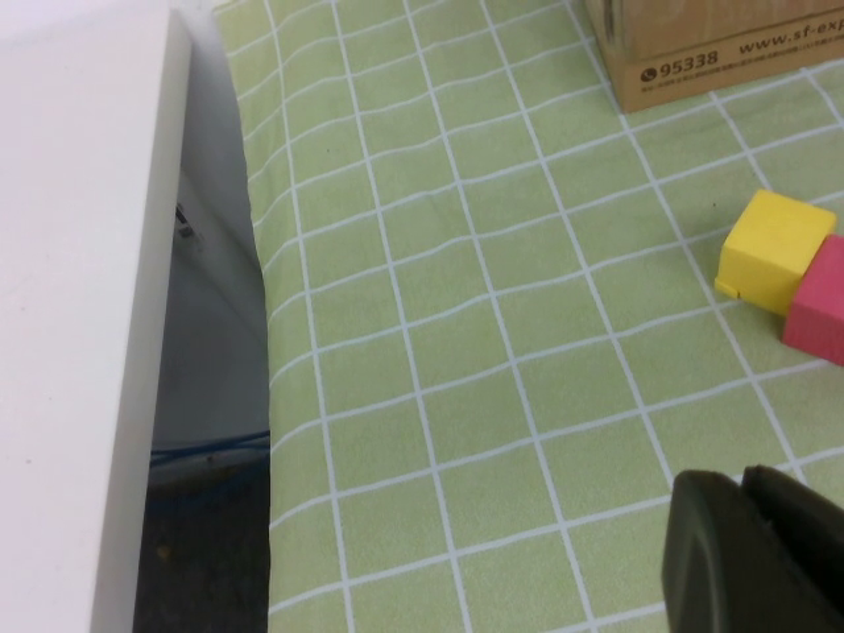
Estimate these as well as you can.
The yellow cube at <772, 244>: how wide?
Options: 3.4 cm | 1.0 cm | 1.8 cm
3.4 cm
